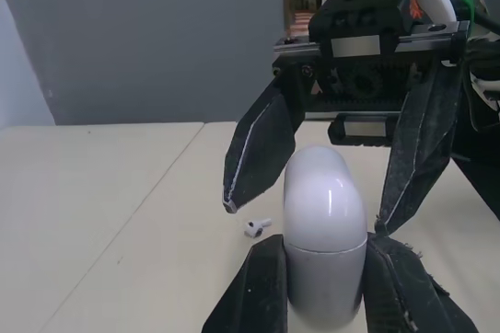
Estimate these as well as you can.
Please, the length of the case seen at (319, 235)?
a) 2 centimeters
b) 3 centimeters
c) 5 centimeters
c) 5 centimeters
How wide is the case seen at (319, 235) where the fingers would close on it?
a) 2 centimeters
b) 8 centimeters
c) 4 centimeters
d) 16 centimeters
a) 2 centimeters
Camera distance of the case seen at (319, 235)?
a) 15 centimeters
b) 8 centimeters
b) 8 centimeters
